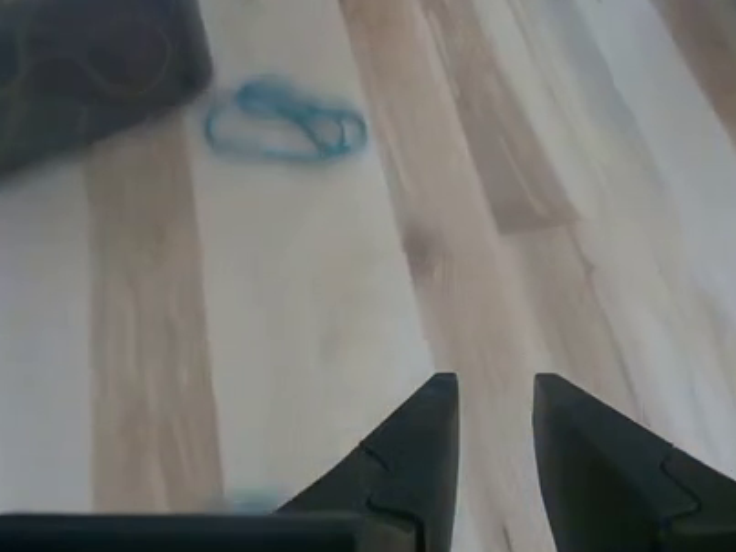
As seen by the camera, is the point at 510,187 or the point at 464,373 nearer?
the point at 464,373

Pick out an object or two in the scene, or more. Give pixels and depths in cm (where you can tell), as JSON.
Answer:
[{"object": "bin", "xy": [21, 59], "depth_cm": 25.1}, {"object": "blue band", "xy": [287, 127]}]

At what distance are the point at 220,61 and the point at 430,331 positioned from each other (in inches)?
7.34

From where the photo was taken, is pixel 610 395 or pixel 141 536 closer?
pixel 141 536

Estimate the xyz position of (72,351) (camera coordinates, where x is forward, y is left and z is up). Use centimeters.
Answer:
(25.4, 11.9, -3.1)

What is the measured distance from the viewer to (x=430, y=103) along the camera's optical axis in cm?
30.3

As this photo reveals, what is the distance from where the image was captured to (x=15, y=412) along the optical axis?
0.802 feet

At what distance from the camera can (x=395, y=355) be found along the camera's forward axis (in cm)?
24.4

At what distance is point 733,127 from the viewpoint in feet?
0.94

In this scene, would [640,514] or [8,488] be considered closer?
[640,514]

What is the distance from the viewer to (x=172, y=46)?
0.28m

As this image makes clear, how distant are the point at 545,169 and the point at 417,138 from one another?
0.06 meters

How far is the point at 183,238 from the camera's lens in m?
0.28

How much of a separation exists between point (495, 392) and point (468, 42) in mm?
194

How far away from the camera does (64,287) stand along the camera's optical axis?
0.27m

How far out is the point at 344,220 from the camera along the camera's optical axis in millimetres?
275

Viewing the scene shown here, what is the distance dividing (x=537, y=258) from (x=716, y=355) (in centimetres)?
8.6

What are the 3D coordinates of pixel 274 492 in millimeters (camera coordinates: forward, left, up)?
(223, 34, -80)
